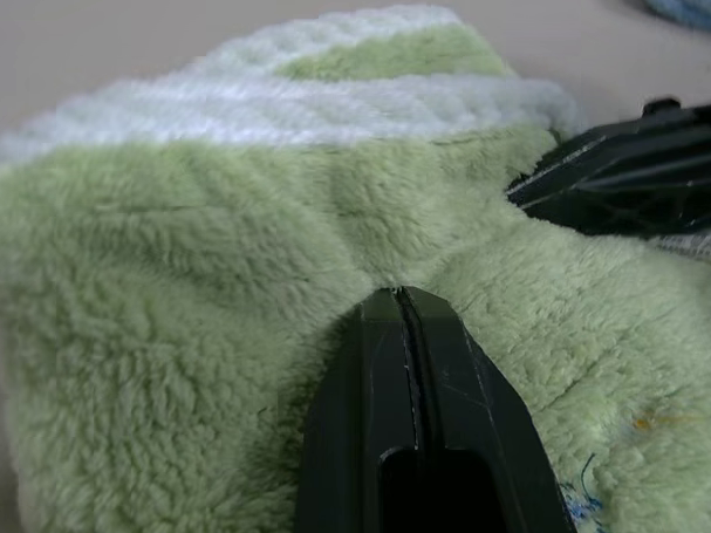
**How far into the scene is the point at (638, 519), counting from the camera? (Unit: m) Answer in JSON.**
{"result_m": 0.072}

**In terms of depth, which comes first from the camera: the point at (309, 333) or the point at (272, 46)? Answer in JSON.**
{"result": "point at (309, 333)"}

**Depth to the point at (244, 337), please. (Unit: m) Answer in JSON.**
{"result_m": 0.077}

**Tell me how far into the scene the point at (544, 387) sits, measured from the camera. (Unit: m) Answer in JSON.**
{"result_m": 0.086}

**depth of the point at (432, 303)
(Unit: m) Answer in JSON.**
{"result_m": 0.084}

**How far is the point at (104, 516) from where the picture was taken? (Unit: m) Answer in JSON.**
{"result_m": 0.061}

